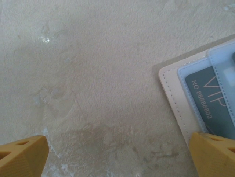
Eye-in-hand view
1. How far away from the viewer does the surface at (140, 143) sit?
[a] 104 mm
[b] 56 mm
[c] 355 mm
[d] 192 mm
a
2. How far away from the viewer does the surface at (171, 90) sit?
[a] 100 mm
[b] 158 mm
a
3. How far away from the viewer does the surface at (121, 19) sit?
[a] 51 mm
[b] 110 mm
b
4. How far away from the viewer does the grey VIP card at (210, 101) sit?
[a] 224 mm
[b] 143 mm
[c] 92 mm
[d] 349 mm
c
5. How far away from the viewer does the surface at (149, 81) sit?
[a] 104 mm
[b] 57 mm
a
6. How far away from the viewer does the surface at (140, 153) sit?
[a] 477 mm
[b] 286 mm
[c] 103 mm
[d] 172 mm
c
